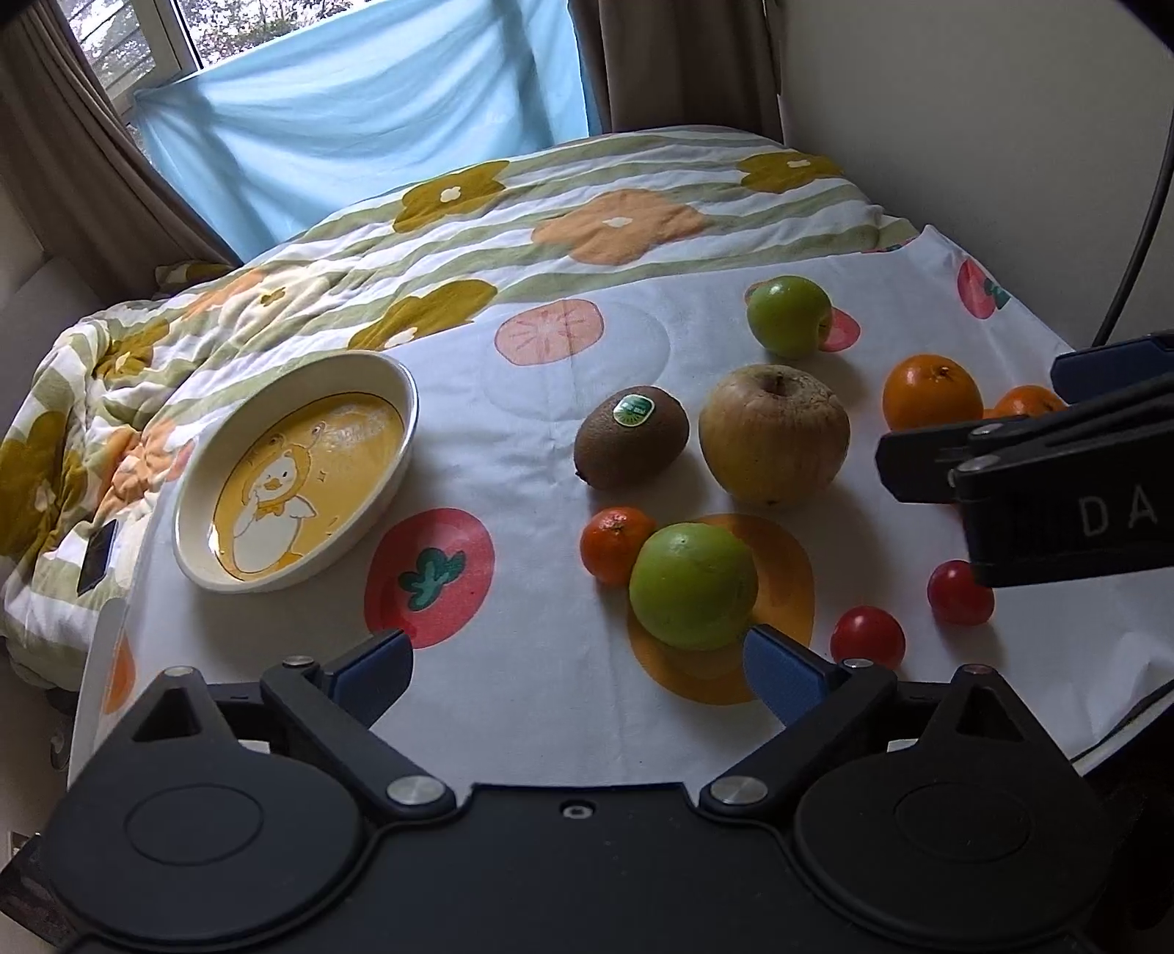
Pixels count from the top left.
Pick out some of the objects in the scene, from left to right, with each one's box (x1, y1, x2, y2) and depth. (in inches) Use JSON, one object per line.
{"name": "floral striped blanket", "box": [0, 127, 914, 688], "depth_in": 31.7}
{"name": "light blue cloth", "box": [134, 0, 588, 261], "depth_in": 44.3}
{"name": "yellow white bowl", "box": [173, 351, 418, 593], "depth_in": 13.4}
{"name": "brown kiwi", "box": [574, 385, 690, 490], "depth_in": 10.6}
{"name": "orange fruit", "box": [580, 507, 656, 586], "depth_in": 9.5}
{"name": "green apple", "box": [629, 523, 758, 650], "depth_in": 8.1}
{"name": "green apple", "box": [747, 275, 833, 359], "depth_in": 11.7}
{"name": "red cherry tomato", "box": [831, 605, 906, 669], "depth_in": 7.8}
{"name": "orange fruit", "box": [883, 354, 984, 431], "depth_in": 9.4}
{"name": "red cherry tomato", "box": [927, 560, 995, 626], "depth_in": 7.9}
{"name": "orange fruit", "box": [993, 385, 1066, 417], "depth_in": 8.7}

